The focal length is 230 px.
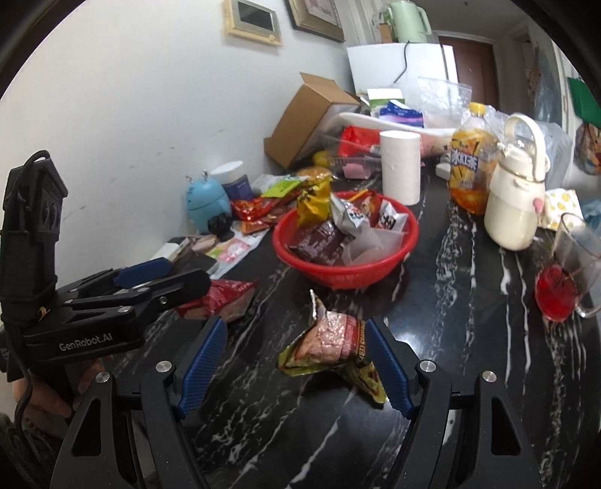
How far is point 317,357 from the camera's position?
0.16m

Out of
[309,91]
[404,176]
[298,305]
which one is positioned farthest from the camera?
[309,91]

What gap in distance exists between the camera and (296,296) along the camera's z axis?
280mm

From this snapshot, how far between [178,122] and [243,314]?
0.40 meters

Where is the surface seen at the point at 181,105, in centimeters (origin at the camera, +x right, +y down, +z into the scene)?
(-23.8, -31.5, 36.2)

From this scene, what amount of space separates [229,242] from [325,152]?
36.5 cm

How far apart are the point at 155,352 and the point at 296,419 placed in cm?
20.3

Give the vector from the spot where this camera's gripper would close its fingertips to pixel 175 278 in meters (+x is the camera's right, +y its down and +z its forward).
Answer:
(-0.076, -0.023, 0.000)

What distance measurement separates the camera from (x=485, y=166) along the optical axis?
0.856 ft

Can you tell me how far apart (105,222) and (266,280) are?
1.004ft

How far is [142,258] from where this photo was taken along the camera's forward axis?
14.78 inches

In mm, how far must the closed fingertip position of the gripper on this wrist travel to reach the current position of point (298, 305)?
141

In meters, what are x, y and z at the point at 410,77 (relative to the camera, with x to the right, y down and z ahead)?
(0.501, -0.785, 0.689)

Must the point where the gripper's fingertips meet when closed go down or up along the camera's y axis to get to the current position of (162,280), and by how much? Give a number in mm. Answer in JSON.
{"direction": "up", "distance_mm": 22}

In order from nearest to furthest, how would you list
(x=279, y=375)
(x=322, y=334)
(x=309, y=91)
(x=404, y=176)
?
(x=322, y=334) → (x=279, y=375) → (x=404, y=176) → (x=309, y=91)

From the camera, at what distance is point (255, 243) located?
15.14 inches

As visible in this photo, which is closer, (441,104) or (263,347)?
(263,347)

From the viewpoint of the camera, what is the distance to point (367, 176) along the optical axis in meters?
0.51

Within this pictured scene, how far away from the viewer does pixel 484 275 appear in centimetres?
22.7

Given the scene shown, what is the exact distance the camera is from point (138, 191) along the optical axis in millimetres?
344

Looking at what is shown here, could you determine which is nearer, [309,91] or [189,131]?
[189,131]

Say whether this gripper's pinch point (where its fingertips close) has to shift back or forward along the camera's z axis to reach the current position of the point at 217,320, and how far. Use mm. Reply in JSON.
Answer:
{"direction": "back", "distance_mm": 20}

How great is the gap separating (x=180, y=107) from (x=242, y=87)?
20.4 centimetres

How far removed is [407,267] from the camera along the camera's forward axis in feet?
0.90

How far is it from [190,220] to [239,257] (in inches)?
7.13

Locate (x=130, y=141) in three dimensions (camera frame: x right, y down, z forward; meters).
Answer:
(-0.300, -0.209, 0.301)

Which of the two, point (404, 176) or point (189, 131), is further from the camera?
point (189, 131)
